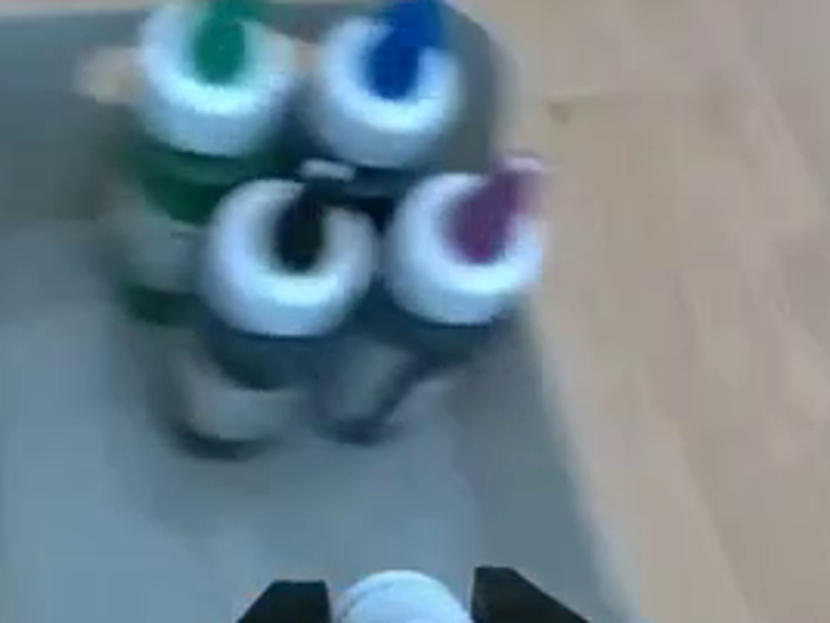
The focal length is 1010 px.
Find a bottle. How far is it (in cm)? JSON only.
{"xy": [215, 63], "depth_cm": 19.6}
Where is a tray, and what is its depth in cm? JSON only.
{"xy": [125, 537], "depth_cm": 26.3}
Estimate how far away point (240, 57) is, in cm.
19.6
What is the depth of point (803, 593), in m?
0.301
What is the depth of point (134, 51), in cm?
23.0
